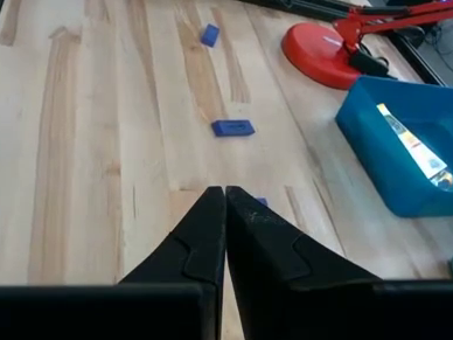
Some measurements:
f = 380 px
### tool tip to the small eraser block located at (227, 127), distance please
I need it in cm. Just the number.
33.5

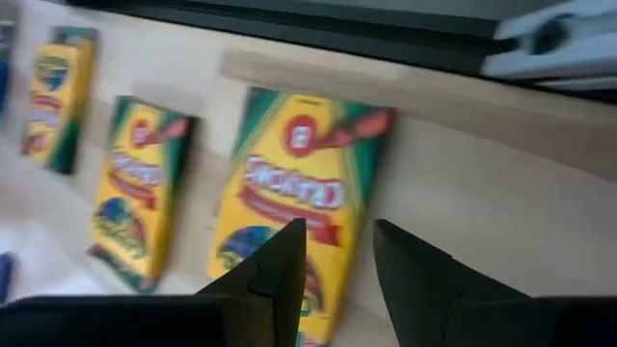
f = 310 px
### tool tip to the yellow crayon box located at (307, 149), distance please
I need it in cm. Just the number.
4.0

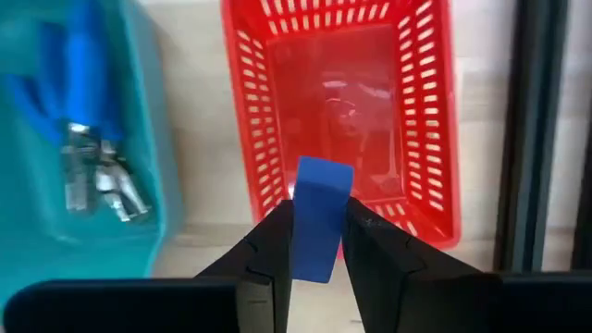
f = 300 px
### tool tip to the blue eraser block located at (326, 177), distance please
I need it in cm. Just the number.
1.7

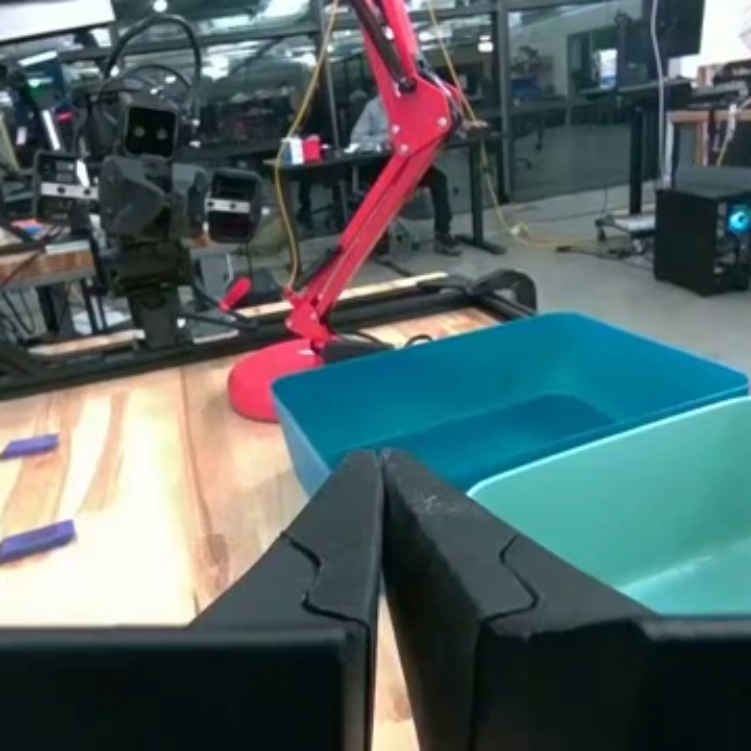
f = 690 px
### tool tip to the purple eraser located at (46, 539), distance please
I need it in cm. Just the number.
39.7

